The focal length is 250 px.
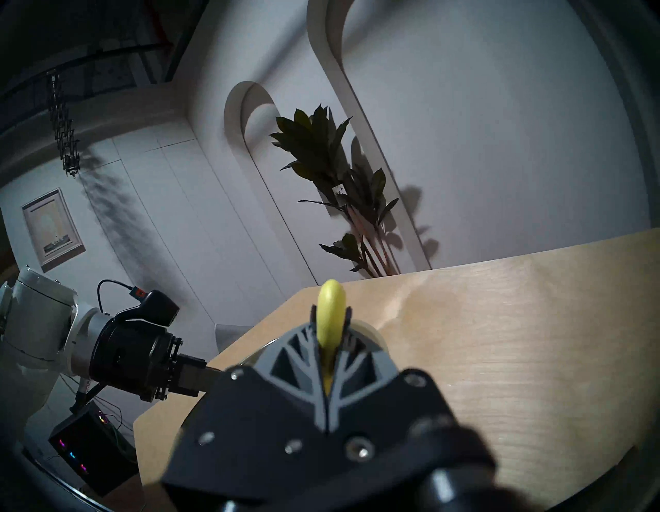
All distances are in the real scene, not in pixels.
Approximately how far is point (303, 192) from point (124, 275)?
168.8 cm

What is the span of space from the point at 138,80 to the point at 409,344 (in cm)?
486.2

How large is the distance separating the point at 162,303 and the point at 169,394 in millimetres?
438

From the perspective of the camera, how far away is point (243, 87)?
1929 millimetres

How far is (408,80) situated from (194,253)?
2.223 metres

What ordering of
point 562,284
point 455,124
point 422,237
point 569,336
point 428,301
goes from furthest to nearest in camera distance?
point 422,237 > point 455,124 > point 428,301 > point 562,284 > point 569,336

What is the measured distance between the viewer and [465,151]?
1301 mm

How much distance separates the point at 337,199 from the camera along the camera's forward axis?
1.528 metres

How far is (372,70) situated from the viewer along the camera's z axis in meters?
1.402

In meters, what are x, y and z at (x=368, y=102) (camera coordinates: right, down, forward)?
(0.267, -0.968, 1.517)

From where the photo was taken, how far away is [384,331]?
0.398 meters

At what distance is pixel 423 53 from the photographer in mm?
1188

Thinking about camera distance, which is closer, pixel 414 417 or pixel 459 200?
pixel 414 417

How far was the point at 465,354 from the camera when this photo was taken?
0.881 ft

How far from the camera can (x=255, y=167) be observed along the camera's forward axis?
8.037 feet

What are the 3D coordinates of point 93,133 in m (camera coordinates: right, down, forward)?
(-2.118, -1.108, 1.837)

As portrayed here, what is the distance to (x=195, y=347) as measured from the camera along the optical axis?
217.8 centimetres

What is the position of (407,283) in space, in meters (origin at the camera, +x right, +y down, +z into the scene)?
(0.170, 0.059, 0.521)

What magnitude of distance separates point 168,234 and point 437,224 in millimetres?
2254

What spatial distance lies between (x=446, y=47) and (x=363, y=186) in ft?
2.862

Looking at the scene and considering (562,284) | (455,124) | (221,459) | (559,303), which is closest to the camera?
(221,459)

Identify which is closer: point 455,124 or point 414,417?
point 414,417

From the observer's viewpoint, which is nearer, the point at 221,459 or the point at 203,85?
the point at 221,459
